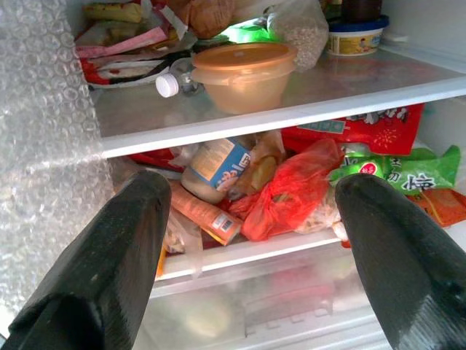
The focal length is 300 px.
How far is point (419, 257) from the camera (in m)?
0.061
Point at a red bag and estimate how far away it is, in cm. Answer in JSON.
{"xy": [291, 193], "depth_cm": 44.7}
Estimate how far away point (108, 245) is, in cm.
6.1
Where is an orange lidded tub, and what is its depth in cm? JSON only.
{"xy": [243, 70], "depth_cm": 30.9}
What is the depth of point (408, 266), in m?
0.064
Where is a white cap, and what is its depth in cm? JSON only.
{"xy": [171, 84], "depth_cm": 38.0}
